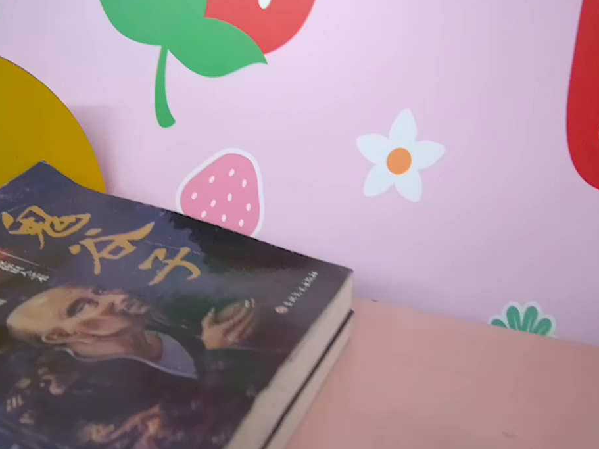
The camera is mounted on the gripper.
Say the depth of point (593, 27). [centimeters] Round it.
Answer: 32
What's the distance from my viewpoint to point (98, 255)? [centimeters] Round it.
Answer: 21
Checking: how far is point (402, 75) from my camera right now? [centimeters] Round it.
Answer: 33
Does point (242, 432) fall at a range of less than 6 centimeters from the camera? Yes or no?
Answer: no
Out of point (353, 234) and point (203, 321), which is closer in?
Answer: point (203, 321)
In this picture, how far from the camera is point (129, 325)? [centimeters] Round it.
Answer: 17
